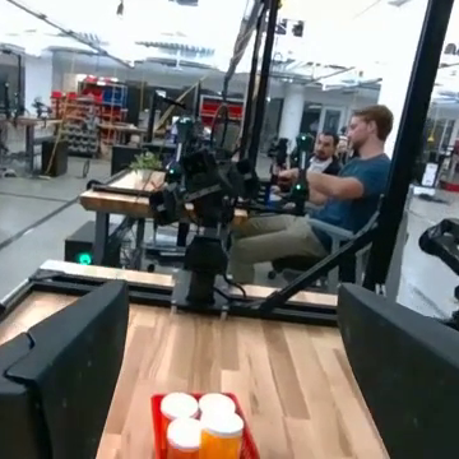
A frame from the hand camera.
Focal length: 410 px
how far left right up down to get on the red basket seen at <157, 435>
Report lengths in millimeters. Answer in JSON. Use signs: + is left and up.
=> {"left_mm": 62, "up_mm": -325}
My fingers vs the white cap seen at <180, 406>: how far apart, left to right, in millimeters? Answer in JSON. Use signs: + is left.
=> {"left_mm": 37}
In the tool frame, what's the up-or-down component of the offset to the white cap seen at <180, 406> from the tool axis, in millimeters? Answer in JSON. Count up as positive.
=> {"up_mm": -314}
